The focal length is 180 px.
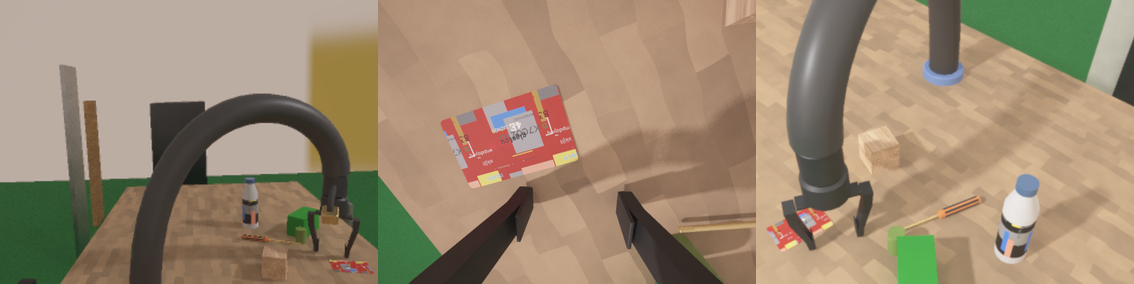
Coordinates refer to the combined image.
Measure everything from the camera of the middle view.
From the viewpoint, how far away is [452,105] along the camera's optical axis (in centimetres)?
12.0

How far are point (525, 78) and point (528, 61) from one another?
0.035ft

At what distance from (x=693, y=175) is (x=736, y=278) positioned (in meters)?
0.106

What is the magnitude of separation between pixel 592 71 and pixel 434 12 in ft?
0.334

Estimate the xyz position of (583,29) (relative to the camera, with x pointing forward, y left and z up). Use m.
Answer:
(0.106, -0.010, 0.068)

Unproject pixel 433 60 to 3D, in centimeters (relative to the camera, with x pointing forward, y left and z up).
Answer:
(11.3, 8.6, 5.3)

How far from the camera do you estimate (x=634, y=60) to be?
10.9 cm

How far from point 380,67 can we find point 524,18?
3.94 inches

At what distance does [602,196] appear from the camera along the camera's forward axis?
0.133 metres

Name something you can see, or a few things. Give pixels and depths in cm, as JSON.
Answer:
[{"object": "card", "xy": [511, 137], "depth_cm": 12.3}]

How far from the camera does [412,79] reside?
116 millimetres

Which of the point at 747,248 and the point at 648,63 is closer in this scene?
the point at 648,63

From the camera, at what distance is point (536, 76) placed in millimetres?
113

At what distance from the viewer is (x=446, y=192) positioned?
0.137 metres

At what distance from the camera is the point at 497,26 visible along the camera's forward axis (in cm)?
10.7

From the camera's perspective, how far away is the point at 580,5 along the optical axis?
4.04 inches

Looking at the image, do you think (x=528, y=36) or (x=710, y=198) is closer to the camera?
(x=528, y=36)
